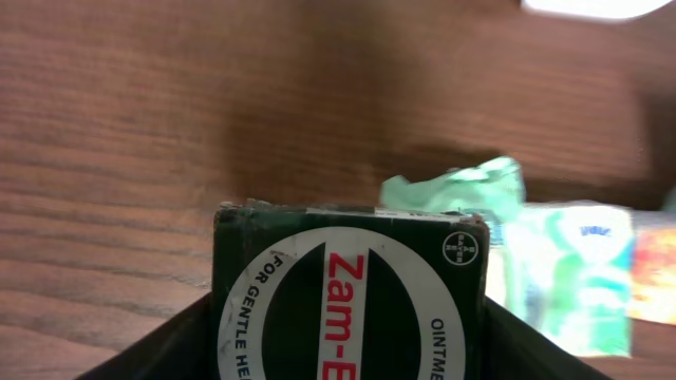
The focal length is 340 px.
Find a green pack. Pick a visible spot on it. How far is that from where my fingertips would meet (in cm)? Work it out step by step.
Where the fingertips would meet: at (337, 312), depth ≈ 9.5 cm
Green pack: at (349, 300), depth ≈ 7.3 cm
Ahead = object depth - fingertip depth = 7.3 - 9.5 = -2.2 cm
Right of the fingertips ≈ 0.3 cm
Down from the fingertips ≈ -1.0 cm
Total distance = √(ahead² + right² + down²) = √((-2.2)² + 0.3² + (-1.0)²) = 2.4 cm
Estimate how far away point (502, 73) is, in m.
0.192
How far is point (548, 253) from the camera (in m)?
0.159
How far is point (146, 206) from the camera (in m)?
0.156
